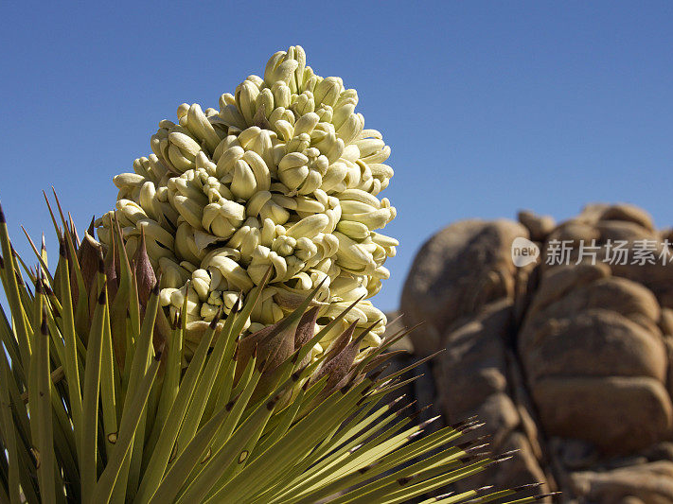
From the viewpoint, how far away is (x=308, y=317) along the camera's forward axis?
118 centimetres

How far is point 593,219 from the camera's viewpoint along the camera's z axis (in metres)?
8.54

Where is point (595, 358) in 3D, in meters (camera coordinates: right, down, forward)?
(2.76, 1.14, 7.35)

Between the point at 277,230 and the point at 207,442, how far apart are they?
424mm

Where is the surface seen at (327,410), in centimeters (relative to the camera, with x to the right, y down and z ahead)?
(-2, 26, 111)

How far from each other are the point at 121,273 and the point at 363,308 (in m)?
0.44

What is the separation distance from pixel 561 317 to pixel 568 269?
0.60 m

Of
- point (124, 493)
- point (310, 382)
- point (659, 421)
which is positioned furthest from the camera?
point (659, 421)

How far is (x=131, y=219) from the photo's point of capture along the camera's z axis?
1272 mm

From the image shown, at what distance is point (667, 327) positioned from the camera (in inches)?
302

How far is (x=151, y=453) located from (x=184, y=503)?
5.6 inches

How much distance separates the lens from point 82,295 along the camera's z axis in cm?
115

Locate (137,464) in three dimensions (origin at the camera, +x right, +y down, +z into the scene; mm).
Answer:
(-302, 323, 1055)

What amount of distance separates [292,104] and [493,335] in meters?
7.10

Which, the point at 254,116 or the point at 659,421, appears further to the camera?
the point at 659,421

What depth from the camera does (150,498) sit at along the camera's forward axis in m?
1.00

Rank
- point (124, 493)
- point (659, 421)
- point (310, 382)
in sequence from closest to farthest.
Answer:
point (124, 493)
point (310, 382)
point (659, 421)

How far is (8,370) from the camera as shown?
3.52 ft

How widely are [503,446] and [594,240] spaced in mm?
2647

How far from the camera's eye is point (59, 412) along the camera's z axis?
1100mm

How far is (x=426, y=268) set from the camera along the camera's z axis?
29.2 ft

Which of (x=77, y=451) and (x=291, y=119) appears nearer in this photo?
(x=77, y=451)
